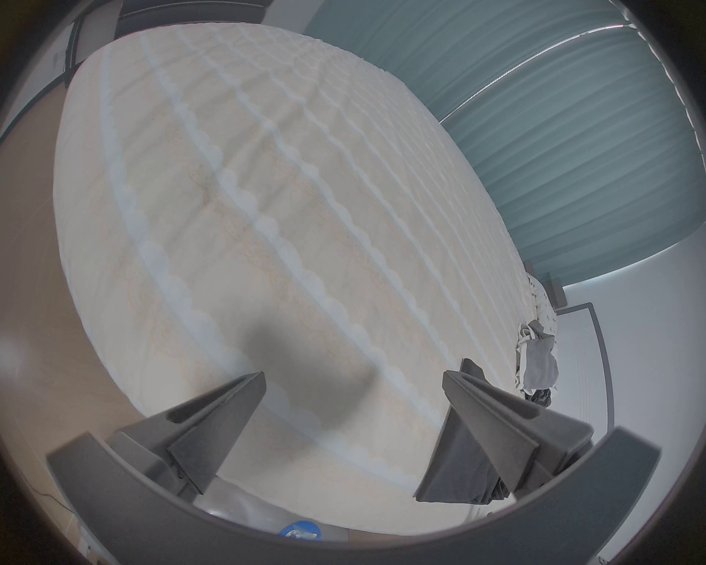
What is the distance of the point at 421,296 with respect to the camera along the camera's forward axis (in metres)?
0.22

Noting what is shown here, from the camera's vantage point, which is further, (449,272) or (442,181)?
(442,181)

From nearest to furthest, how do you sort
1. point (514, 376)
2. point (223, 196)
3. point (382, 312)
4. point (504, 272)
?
point (223, 196), point (382, 312), point (514, 376), point (504, 272)

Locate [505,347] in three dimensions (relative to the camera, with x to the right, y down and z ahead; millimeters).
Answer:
(377, 159, 378)

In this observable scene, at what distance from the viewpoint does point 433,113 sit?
3.439 ft

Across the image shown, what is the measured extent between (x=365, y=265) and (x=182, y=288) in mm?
149

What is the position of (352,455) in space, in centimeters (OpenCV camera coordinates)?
(0.1, 13.7, 12.0)

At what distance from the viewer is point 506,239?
81.9cm

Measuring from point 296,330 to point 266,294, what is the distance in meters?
0.03

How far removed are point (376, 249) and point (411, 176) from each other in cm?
20.4

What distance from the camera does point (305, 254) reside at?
5.87 inches

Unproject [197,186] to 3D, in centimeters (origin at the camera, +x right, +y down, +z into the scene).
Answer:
(-11.7, -7.2, 11.1)

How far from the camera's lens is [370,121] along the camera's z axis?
293 millimetres

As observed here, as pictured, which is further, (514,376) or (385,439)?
(514,376)

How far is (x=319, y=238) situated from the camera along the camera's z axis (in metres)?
0.16

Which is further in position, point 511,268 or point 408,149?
point 511,268

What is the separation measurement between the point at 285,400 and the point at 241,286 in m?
0.08

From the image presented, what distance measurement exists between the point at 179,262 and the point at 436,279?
276 millimetres

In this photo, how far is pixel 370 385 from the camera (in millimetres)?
149

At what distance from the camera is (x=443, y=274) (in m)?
0.27

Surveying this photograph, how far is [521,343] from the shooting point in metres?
0.46

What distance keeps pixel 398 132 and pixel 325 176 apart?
0.998ft

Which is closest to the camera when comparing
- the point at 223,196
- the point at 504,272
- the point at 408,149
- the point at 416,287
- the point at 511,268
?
the point at 223,196
